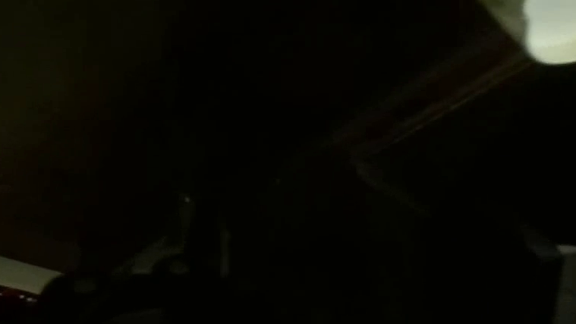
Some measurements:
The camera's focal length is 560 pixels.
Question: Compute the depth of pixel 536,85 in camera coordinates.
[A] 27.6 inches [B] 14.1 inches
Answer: B

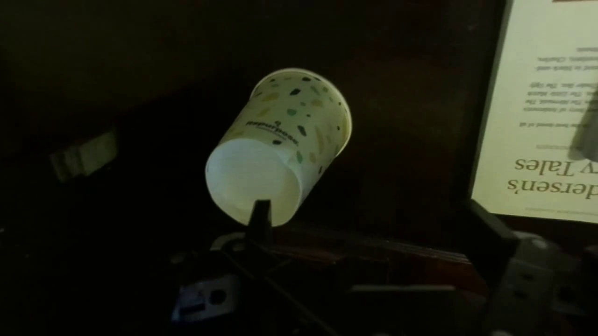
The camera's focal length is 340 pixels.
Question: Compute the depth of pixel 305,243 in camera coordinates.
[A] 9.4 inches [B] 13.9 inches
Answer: B

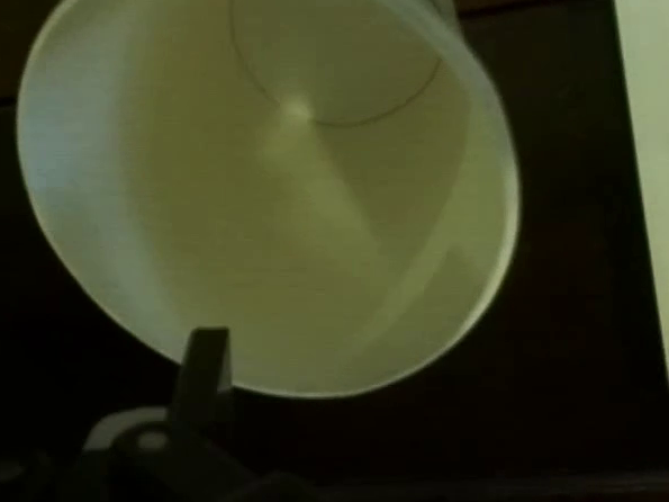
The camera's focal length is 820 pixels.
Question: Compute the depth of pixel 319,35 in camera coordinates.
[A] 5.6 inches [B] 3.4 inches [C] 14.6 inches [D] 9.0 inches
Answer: D

